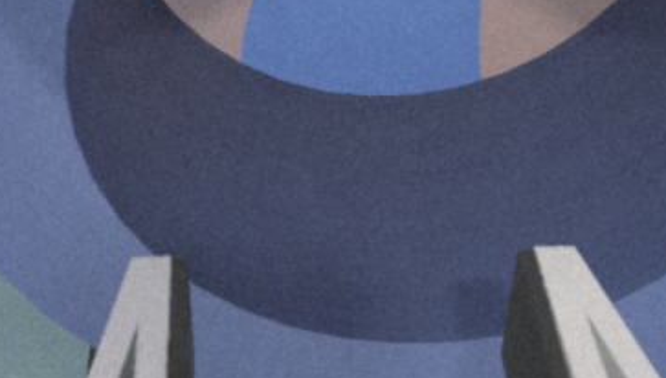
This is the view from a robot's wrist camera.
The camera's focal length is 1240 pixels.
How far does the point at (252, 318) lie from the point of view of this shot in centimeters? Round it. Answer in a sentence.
It's about 15 centimetres away.
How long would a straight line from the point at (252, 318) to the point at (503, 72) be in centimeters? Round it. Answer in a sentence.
It comes to 6 centimetres.
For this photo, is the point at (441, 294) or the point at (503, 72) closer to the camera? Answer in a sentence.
It's the point at (441, 294).
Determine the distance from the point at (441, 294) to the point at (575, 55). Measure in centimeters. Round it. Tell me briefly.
Approximately 4 centimetres.
